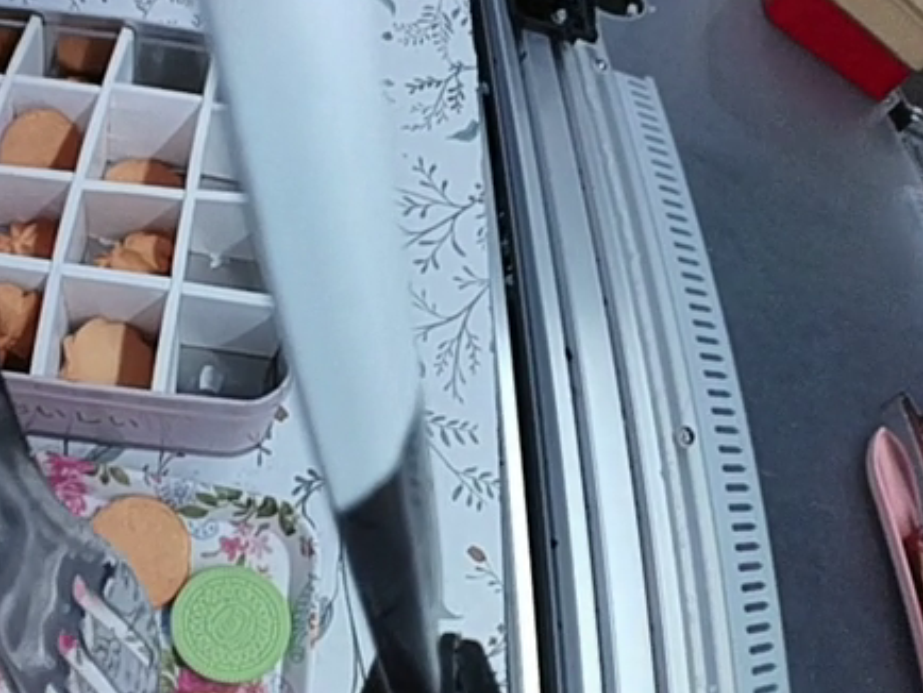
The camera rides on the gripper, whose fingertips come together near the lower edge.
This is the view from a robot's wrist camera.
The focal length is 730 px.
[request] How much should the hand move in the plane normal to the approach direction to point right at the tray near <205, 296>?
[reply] Left 81mm, then down 20mm.
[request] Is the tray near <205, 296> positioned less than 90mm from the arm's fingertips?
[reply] Nope.
